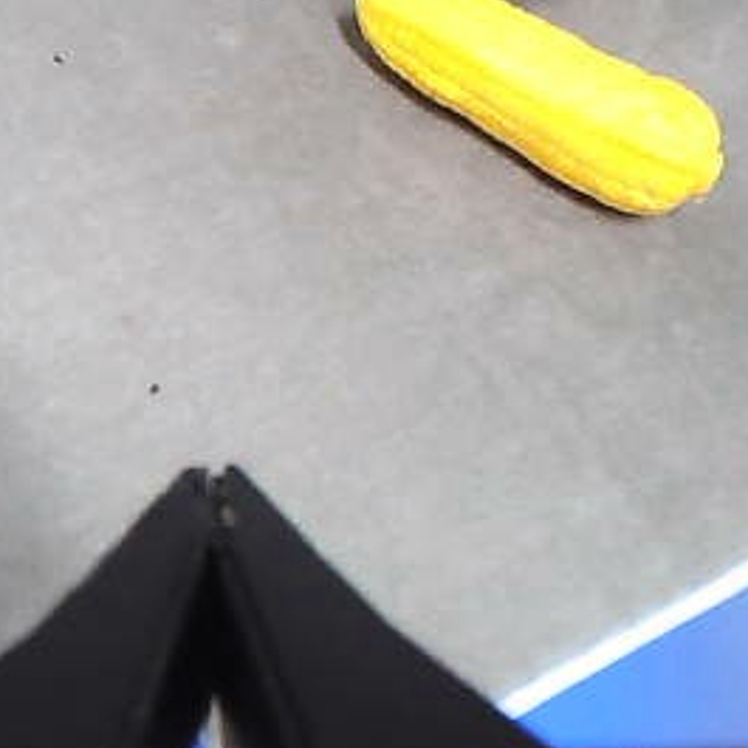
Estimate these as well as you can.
The physical width of the yellow ridged cob at column 613, row 128 comes out to 4.3 cm.
The estimated length of the yellow ridged cob at column 613, row 128 is 13.5 cm.
The yellow ridged cob at column 613, row 128 has a depth from the camera of 41.4 cm.
